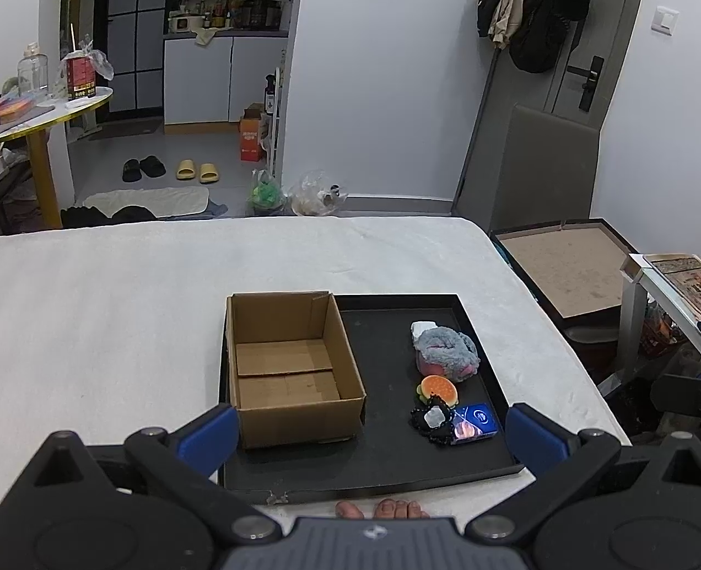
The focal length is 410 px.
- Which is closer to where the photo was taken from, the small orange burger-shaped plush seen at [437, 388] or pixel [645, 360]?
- The small orange burger-shaped plush seen at [437, 388]
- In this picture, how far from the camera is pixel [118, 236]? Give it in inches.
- Around 31.9 in
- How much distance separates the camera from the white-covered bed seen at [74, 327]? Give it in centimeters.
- Around 58.6 cm
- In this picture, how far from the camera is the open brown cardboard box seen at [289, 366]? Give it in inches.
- Around 22.6 in
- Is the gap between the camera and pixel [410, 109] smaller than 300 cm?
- Yes
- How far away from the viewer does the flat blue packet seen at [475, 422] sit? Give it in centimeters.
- Around 51.8 cm
